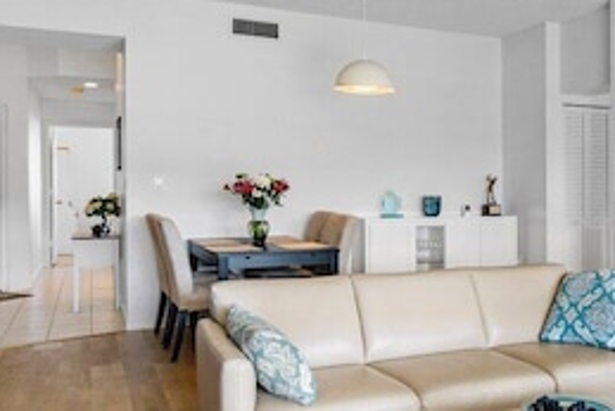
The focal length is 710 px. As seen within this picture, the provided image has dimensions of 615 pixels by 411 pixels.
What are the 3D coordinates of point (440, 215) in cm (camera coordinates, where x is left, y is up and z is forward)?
(-133, -9, 691)

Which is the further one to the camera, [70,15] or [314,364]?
[70,15]

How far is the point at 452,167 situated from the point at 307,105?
1.63 metres

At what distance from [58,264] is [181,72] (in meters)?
6.34

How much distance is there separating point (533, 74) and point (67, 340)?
4643 millimetres

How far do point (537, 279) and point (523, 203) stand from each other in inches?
133

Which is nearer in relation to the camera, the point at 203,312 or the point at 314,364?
the point at 314,364

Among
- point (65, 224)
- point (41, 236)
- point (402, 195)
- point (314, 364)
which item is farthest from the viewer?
point (65, 224)

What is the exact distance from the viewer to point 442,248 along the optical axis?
6678 mm

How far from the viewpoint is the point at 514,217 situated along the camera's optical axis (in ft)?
22.4

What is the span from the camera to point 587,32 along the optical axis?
609cm

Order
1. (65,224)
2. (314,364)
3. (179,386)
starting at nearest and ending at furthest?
(314,364) < (179,386) < (65,224)

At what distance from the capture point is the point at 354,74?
5171mm

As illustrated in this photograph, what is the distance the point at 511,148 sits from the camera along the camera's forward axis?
7.12 meters

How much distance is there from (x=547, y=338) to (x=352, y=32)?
413 centimetres

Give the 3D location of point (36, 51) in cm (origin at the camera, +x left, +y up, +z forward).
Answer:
(293, 176, 880)

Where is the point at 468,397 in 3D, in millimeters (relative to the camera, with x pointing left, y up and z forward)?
(-666, -782, 2870)

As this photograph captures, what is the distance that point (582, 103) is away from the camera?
661 centimetres

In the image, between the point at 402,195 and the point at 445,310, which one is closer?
the point at 445,310

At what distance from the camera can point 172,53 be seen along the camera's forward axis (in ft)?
20.7

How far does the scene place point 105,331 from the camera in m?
6.36

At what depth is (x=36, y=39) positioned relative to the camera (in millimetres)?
6335

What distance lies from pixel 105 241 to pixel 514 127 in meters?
4.21
